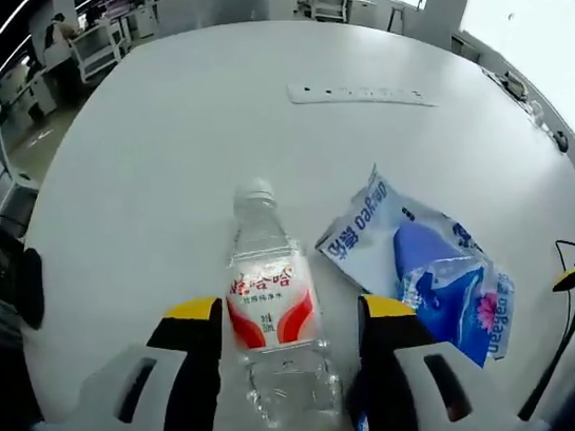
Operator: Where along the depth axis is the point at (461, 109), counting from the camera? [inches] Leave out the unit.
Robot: 13.4
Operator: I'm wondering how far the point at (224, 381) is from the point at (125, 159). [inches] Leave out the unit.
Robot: 10.4
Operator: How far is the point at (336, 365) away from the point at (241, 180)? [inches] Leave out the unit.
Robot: 7.1
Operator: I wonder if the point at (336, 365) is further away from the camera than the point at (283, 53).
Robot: No.
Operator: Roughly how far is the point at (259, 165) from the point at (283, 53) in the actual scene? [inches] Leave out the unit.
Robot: 12.9
